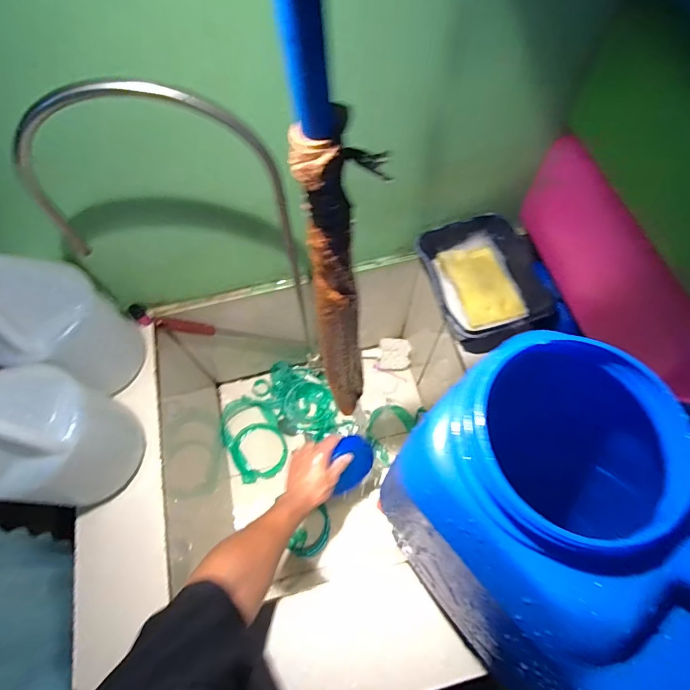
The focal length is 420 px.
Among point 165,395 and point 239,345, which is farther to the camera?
point 239,345

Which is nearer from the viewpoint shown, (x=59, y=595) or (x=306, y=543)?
(x=59, y=595)

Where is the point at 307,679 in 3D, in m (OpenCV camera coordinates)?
(-0.047, 0.420, 0.522)

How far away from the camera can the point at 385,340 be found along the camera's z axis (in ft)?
3.37

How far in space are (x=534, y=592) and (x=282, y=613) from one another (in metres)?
0.43

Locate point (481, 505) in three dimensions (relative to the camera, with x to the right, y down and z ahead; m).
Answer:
(0.075, 0.088, 0.229)

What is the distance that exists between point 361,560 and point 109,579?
1.650 feet

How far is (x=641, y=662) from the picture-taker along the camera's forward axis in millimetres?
226

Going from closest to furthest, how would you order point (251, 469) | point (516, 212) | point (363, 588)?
point (516, 212) < point (363, 588) < point (251, 469)

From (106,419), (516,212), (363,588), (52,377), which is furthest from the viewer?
(363,588)

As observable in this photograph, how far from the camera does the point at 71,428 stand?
1.540 ft

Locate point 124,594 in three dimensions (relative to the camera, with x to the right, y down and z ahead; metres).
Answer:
(-0.291, 0.329, 0.549)

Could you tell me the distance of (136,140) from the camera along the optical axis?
1.584 feet

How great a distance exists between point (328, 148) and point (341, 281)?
0.13 meters

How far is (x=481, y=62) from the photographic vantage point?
0.46m

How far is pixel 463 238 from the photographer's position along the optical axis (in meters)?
0.72

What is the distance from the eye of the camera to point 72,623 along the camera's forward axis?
54.3 cm

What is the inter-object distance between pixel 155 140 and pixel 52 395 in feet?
1.05

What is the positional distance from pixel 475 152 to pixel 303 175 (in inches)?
16.83

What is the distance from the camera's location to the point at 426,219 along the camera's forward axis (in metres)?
0.71

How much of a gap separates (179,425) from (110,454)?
0.37 meters

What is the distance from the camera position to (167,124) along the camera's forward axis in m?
0.50
